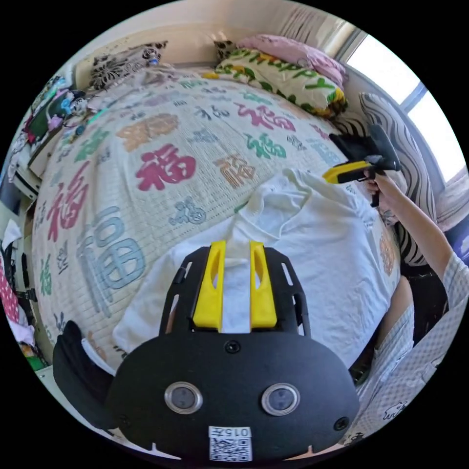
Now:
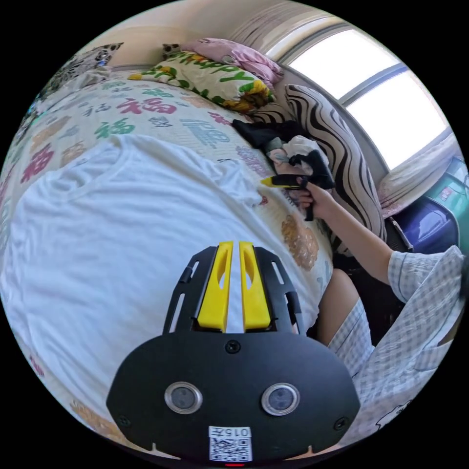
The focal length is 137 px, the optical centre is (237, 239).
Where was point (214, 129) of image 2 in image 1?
[328, 150]
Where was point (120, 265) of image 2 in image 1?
[325, 277]
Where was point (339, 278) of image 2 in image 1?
[403, 284]
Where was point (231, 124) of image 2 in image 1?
[330, 139]
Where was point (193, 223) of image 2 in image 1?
[350, 246]
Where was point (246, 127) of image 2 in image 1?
[344, 145]
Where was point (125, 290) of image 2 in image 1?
[327, 293]
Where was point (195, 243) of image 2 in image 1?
[352, 260]
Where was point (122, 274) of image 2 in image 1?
[326, 283]
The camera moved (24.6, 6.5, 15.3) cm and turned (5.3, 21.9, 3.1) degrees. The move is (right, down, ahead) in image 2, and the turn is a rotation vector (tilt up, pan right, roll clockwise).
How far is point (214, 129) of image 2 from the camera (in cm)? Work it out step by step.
In image 1: (328, 150)
Lens distortion: too large to triangulate
Depth ≈ 39.5 cm
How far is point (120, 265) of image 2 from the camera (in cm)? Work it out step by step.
In image 1: (325, 277)
Lens distortion: too large to triangulate
Depth ≈ 14.3 cm
